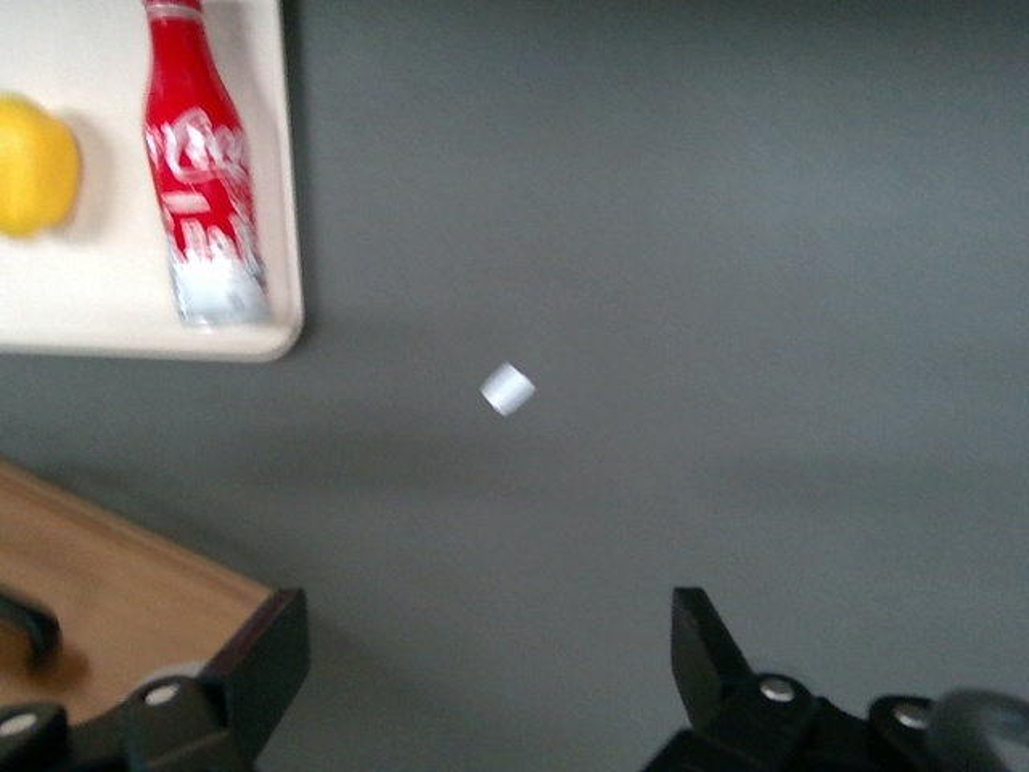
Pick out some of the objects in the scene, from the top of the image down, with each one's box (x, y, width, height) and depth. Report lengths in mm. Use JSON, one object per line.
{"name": "white tray", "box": [0, 0, 302, 362], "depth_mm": 407}
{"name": "red soda bottle", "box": [143, 0, 126, 325], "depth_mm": 340}
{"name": "yellow lemon", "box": [0, 95, 80, 141], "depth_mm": 354}
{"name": "small white cube", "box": [481, 362, 54, 55], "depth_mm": 414}
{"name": "brown wooden drawer", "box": [0, 462, 270, 260], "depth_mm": 396}

